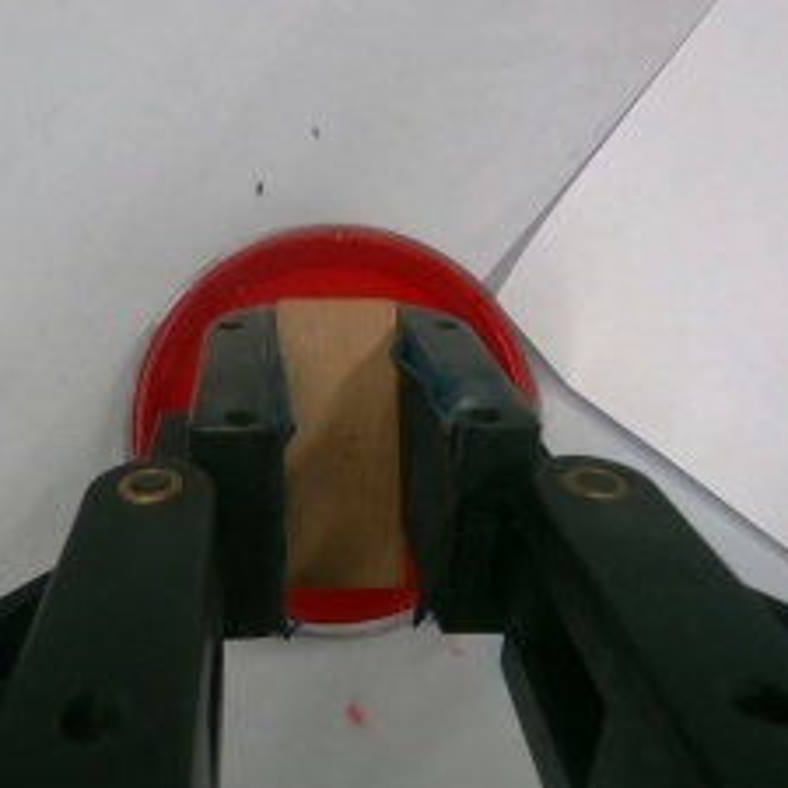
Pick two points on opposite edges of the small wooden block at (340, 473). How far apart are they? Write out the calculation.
Actual span ≈ 3.9 cm
Edges: (335, 304), (345, 588)
Span in the image = √((345 − 335)² + (588 − 304)²) = 284 px
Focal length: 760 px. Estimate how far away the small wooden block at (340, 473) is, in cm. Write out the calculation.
Depth = focal length × actual span ÷ span in the image = 760 × 3.9 ÷ 284 = 10.4 cm
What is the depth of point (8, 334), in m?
0.166
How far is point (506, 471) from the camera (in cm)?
8.3
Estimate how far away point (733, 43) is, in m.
0.167
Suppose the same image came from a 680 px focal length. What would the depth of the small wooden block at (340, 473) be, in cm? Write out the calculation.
Depth = focal length × actual span ÷ span in the image = 680 × 3.9 ÷ 284 = 9.3 cm
